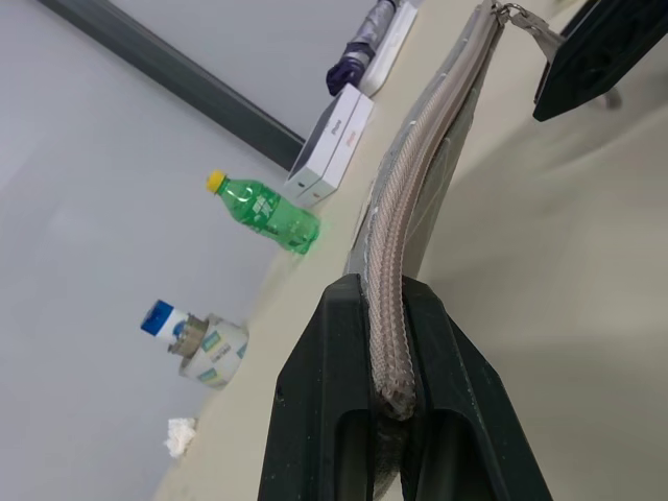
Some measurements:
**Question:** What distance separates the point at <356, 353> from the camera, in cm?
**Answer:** 6 centimeters

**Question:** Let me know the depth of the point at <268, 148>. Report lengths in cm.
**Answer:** 94 centimeters

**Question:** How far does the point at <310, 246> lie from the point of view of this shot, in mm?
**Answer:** 541 millimeters

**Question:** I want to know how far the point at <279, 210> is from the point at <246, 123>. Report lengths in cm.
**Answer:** 48 centimeters

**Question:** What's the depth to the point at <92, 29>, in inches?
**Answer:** 32 inches

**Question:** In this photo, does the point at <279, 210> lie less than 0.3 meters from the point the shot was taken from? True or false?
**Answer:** False

